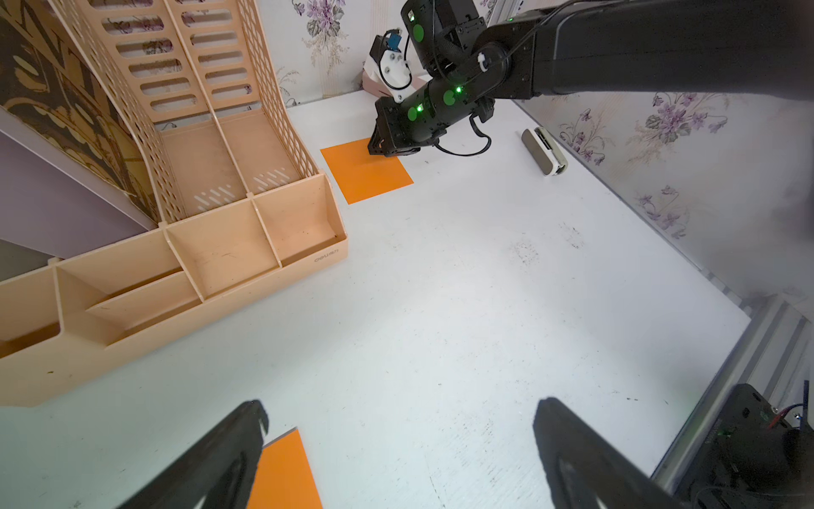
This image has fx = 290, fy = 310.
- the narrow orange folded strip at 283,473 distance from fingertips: 0.25 metres
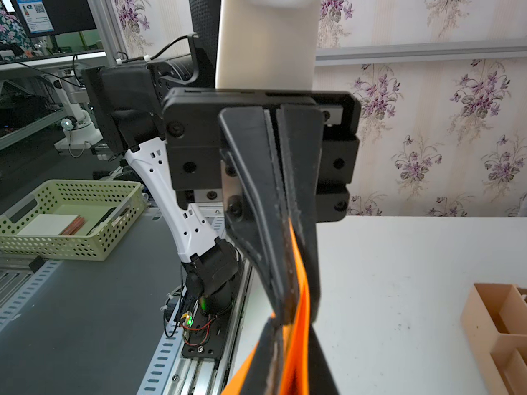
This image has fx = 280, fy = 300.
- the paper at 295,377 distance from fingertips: 0.03 metres
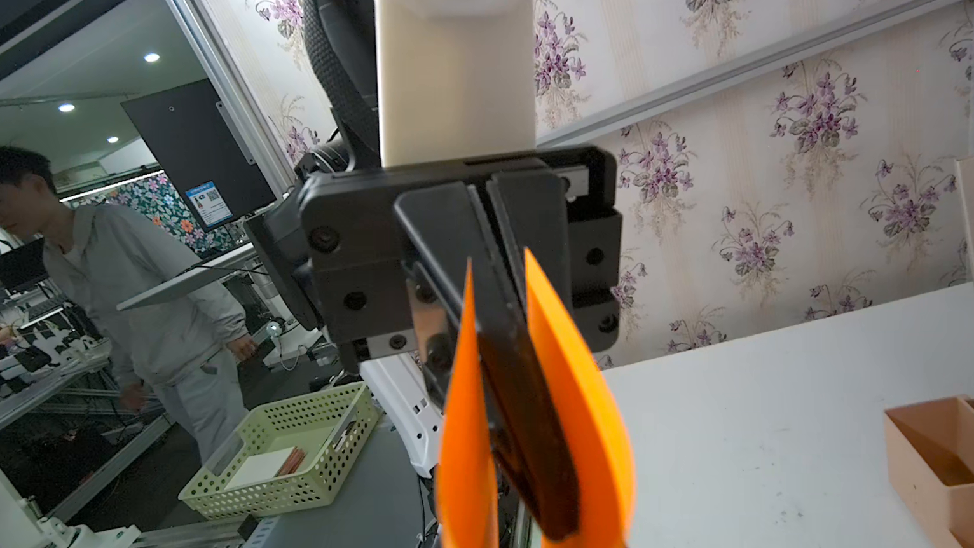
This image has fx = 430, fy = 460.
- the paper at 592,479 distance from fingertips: 0.03 metres
